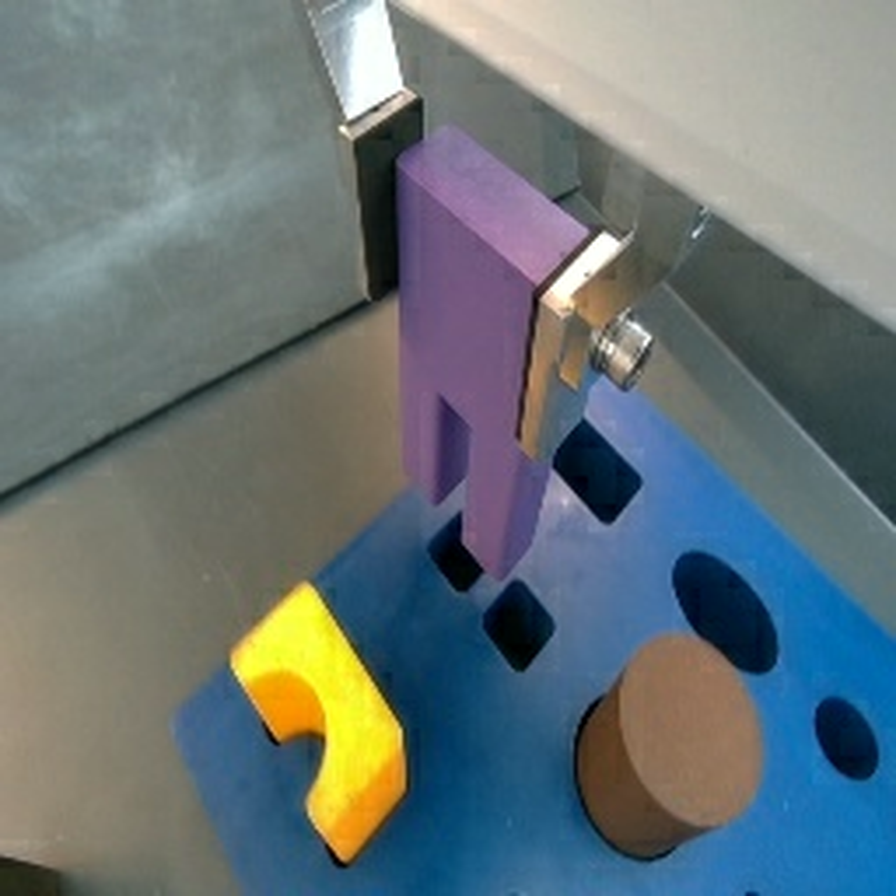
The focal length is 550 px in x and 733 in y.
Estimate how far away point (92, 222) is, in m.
0.296
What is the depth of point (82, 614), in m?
0.266
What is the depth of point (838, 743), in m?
0.218
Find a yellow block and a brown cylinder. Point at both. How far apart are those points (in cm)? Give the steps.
Yellow block: pixel (295, 666), depth ≈ 15.9 cm
Brown cylinder: pixel (673, 750), depth ≈ 15.1 cm
Difference across the image ≈ 10.8 cm
Depth difference = 15.9 − 15.1 = 0.8 cm
Distance = √(difference across the image² + depth difference²) = √(10.8² + 0.8²) = 10.8 cm
